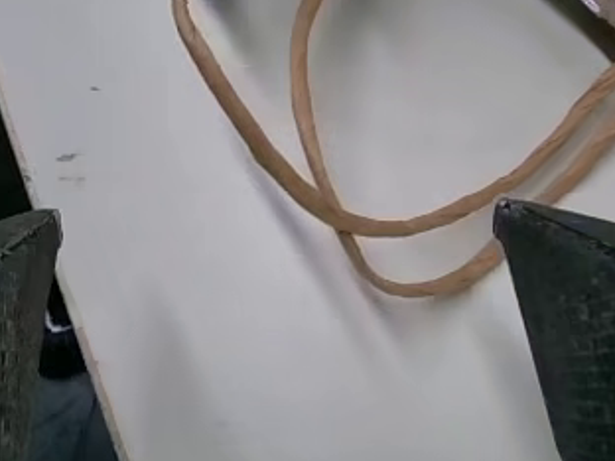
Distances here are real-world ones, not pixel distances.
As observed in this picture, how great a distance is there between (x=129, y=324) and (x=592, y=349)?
9.7 cm

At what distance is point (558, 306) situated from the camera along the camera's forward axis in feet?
0.307

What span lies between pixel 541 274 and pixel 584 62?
9.6 cm

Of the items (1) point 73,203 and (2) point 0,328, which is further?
(1) point 73,203

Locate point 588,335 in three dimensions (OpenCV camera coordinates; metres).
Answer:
(0.029, 0.011, 0.087)

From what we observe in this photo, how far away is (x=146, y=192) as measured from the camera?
169mm

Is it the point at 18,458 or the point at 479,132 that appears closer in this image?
the point at 18,458

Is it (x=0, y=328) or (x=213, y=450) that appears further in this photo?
(x=213, y=450)

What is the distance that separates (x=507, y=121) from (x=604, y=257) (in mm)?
93

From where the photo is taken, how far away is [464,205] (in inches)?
6.52

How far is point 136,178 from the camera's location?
6.68 inches

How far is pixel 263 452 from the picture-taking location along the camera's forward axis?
0.491 feet

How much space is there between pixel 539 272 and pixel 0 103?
0.440 feet

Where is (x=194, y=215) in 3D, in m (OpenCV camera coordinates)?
(-0.024, -0.003, 0.166)

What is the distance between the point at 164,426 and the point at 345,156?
0.220 ft

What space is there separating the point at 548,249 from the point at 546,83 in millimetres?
90

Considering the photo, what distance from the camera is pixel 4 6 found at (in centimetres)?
18.8

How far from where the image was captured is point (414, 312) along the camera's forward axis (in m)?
0.159

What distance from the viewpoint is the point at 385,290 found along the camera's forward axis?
6.29 inches

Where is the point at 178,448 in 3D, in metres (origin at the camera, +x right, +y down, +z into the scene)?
(-0.025, 0.041, 0.149)

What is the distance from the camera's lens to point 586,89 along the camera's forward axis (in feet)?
0.567
